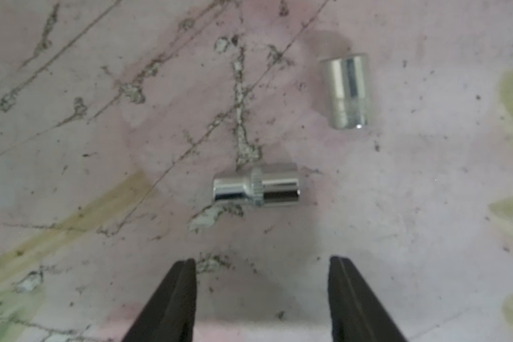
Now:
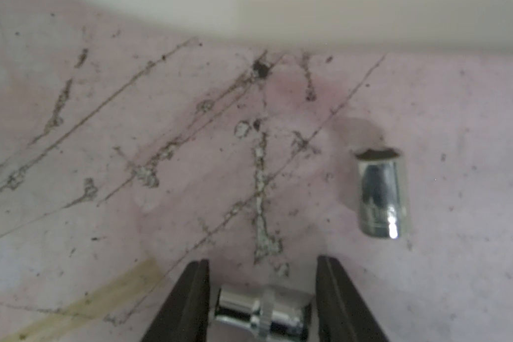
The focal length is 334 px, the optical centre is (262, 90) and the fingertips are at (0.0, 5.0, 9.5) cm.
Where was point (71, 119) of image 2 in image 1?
[59, 42]
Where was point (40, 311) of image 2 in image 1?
[35, 227]
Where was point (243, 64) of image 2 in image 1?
out of view
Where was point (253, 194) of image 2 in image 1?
[233, 105]
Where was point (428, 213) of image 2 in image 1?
[392, 116]
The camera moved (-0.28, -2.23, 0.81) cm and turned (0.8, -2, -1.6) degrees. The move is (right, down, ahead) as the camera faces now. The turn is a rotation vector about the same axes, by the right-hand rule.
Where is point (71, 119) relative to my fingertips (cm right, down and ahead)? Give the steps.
Match in image 1: (59, 42)
Lens distortion: small
Without the rotation = (59, 42) rotated by (-0.8, 2, 1.6) degrees = (76, 42)
Parallax in y = 42 - 119 = -77 px
Pixels from centre = 42 - 90 = -48 px
Depth = (focal length * move down - pixels from centre * move ahead) / parallax = (334 * (-2.23) - (-48) * 0.81) / (-77) = (-744.82 - (-38.88)) / (-77) = -705.94 / (-77) = 9.2 cm
Right of the camera = (x - centre x) * depth / focal length = (71 - 262) * 9.2 / 334 = -5.3 cm
Down from the camera = (y - centre y) * depth / focal length = (119 - 90) * 9.2 / 334 = 0.8 cm
Offset = (right, down, depth) - fingertips = (-5.3, 0.8, 9.2) - (0.0, 5.0, 9.5) = (-5.3, -4.2, -0.3) cm
Between the fingers? no
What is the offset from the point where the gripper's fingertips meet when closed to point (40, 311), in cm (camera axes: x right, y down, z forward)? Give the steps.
Match in image 1: (35, 227)
Lens distortion: small
Without the rotation = (35, 227) rotated by (-0.8, 2, 1.6) degrees = (47, 223)
Parallax in y = 223 - 311 = -88 px
Pixels from centre = 223 - 90 = 133 px
Depth = (focal length * move down - pixels from centre * move ahead) / parallax = (334 * (-2.23) - 133 * 0.81) / (-88) = (-744.82 - 107.73) / (-88) = -852.55 / (-88) = 9.7 cm
Right of the camera ~ -6.5 cm
Down from the camera ~ 6.0 cm
Offset = (right, down, depth) - fingertips = (-6.5, 6.0, 9.7) - (0.0, 5.0, 9.5) = (-6.5, 1.0, 0.2) cm
Between the fingers? no
